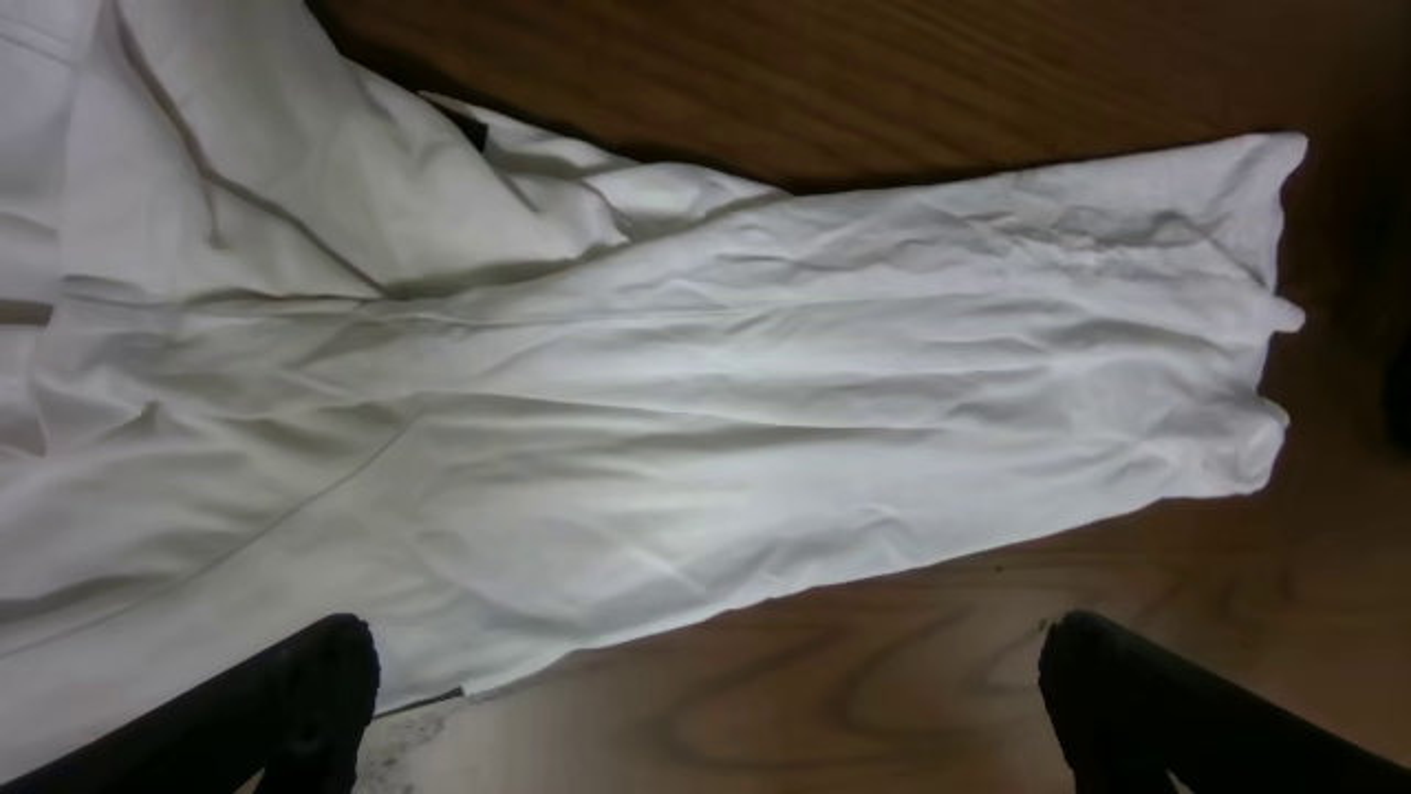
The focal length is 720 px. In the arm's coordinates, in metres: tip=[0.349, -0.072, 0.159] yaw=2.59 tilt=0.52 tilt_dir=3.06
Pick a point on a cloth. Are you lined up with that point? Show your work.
Cloth: pixel (662, 442)
Going straight down, the gripper lands at: (478, 395)
Error right in the picture ≈ 0.066 m
Error up in the picture ≈ -0.024 m
Picture right, in the arm's axes = (cos(yaw), sin(yaw)) = (cos(2.59), sin(2.59)) = (-0.852, 0.524)
Picture up, in the arm's axes = (-sin(yaw), cos(yaw)) = (-0.524, -0.852)
Move = error right · picture right + error up · picture up = 0.066 · (-0.852, 0.524) + (-0.024) · (-0.524, -0.852) = (-0.044, 0.055) m
New position = tip + move = (0.349, -0.072) + (-0.044, 0.055) = (0.305, -0.017) m
Length of the move = √((-0.044)² + 0.055²) = 0.070 m
Lined up (within 0.02 m)? 0.070 ≥ 0.02, so no
